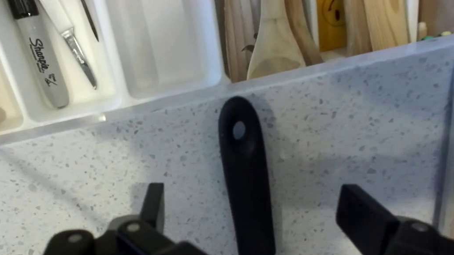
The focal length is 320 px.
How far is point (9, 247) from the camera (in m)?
0.22
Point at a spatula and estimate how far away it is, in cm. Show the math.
Position in the image: (249, 189)
Opposite edges: (225, 183), (268, 176)
Apparent size = √((268 − 225)² + (183 − 176)²) = 44 px
Real size ≈ 2.7 cm
Distance = focal length × real size ÷ apparent size = 320 × 2.7 ÷ 44 = 19.6 cm
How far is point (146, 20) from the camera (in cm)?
32.1
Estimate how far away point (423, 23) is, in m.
0.32
